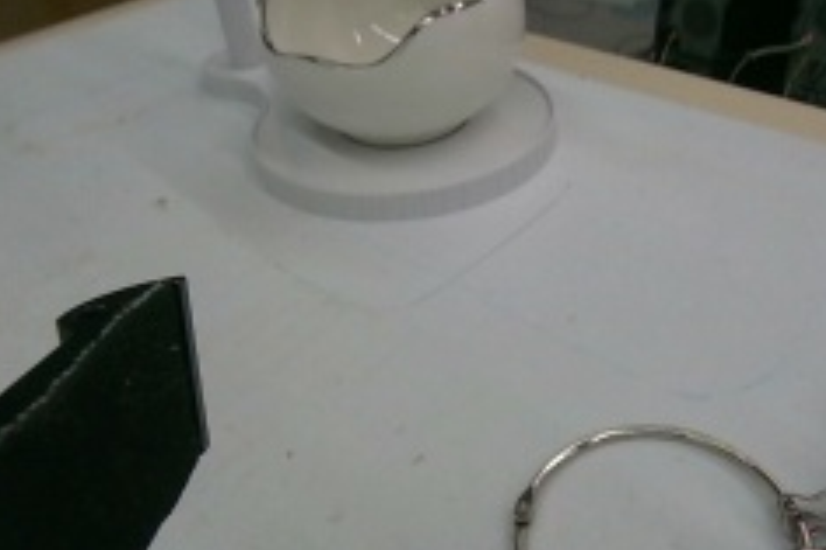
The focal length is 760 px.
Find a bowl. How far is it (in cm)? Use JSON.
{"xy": [393, 12], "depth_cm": 42.9}
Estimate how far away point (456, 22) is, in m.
0.34
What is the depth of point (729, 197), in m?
0.36
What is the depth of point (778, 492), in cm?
22.9
